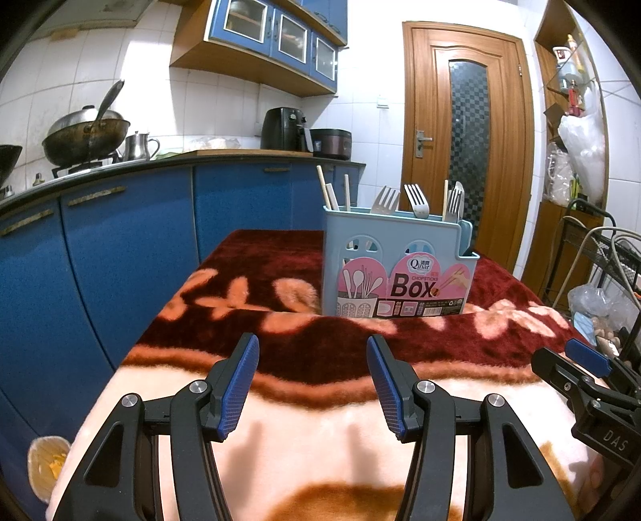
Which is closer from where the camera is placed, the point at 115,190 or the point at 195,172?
the point at 115,190

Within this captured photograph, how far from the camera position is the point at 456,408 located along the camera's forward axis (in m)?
0.064

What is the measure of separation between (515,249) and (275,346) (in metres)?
1.642

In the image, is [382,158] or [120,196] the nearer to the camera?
[120,196]

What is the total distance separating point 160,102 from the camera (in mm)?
758

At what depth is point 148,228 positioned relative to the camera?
0.520 metres

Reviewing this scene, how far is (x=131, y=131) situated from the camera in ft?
2.299

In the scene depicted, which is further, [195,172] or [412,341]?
[195,172]

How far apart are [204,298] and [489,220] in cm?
159.4

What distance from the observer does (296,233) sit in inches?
21.31

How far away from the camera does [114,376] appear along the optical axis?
0.152 m

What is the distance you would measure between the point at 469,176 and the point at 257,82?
143.6cm

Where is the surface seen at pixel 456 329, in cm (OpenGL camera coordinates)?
(15.7, -6.2, -23.9)

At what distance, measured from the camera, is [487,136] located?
1.060 meters

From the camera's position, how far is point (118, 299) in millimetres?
481

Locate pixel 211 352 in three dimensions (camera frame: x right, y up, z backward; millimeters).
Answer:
(-93, -70, -201)

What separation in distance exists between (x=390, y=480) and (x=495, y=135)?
169.8 cm
